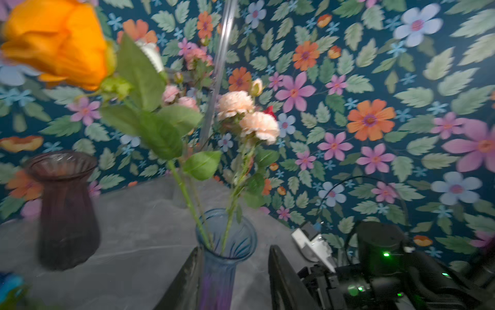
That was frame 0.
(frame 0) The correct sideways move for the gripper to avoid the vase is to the right.
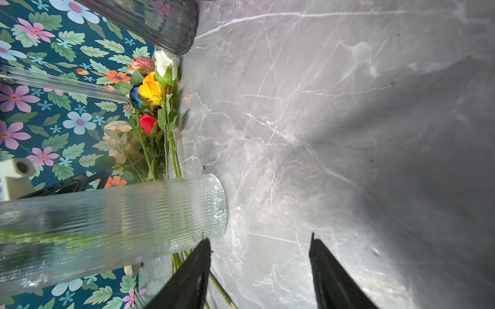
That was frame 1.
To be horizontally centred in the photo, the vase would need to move right.
